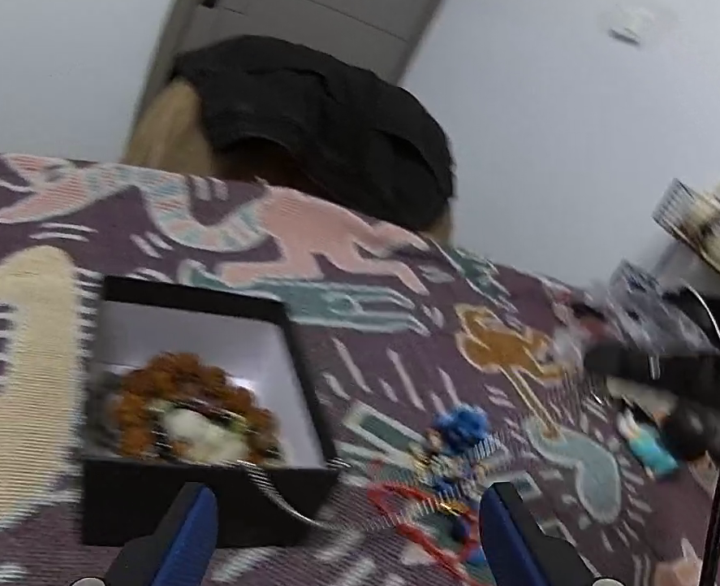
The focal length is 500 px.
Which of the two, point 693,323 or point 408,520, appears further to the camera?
point 693,323

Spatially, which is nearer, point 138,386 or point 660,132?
point 138,386

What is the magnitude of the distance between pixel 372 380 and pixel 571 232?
3.212 ft

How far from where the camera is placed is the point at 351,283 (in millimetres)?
468

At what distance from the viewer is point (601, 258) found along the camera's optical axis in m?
1.076

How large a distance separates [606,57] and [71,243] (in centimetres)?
127.7

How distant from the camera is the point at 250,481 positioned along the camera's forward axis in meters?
0.171

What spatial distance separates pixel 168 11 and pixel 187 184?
4.146 ft

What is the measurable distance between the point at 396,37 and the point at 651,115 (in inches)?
41.11

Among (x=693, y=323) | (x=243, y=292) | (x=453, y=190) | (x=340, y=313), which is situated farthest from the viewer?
(x=453, y=190)

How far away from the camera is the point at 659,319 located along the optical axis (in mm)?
558

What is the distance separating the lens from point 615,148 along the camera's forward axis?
3.488ft

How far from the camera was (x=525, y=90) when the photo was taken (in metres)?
1.314

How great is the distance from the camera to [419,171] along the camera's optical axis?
781mm

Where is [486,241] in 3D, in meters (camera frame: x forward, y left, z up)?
(1.392, -0.359, 0.150)

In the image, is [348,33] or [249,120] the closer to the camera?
[249,120]

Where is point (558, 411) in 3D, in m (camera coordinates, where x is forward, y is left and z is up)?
(0.435, -0.187, -0.107)

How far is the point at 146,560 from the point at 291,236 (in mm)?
423

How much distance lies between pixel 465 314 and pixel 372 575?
0.342 m

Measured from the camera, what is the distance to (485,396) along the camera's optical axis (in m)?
0.403

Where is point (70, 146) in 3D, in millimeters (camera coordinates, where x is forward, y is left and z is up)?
(1438, 963, 525)

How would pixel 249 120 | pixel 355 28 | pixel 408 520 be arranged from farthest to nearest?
1. pixel 355 28
2. pixel 249 120
3. pixel 408 520

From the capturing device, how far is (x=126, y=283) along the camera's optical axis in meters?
0.232
